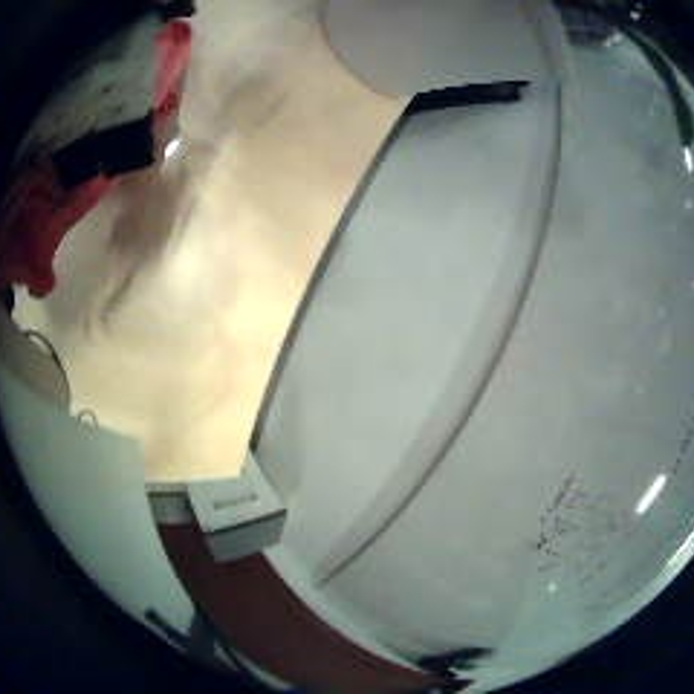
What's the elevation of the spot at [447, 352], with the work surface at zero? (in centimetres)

Relative to the work surface, the height of the spot at [447, 352] is 3 centimeters.

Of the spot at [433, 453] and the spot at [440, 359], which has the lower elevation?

Of the spot at [433, 453] and the spot at [440, 359], the spot at [440, 359] is lower.

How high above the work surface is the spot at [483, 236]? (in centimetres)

Measured up from the work surface, the spot at [483, 236] is at 0 centimeters.

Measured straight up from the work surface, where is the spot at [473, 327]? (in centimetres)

The spot at [473, 327] is 6 centimeters above the work surface.

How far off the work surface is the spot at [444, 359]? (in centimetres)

Measured up from the work surface, the spot at [444, 359] is at 3 centimeters.

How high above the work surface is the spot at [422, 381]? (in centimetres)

Relative to the work surface, the height of the spot at [422, 381] is 0 centimeters.

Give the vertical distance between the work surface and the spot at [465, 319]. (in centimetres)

The spot at [465, 319] is 4 centimeters above the work surface.

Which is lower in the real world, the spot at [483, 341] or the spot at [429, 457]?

The one that's lower is the spot at [483, 341].

